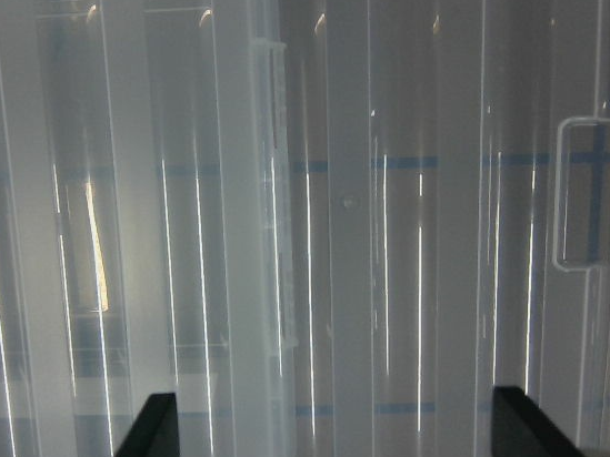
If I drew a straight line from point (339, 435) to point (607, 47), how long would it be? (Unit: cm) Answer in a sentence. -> The distance is about 43.7cm.
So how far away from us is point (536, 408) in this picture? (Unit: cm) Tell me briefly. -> Roughly 13.3cm from the viewpoint.
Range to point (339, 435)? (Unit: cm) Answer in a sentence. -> I'd say 51.2cm.
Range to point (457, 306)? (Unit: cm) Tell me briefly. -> Estimated at 49.1cm.
